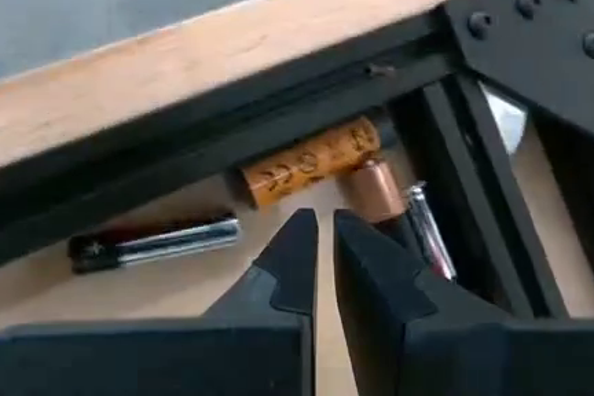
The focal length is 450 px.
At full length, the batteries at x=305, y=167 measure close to 4 centimetres.
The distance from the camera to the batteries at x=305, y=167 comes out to 13 centimetres.
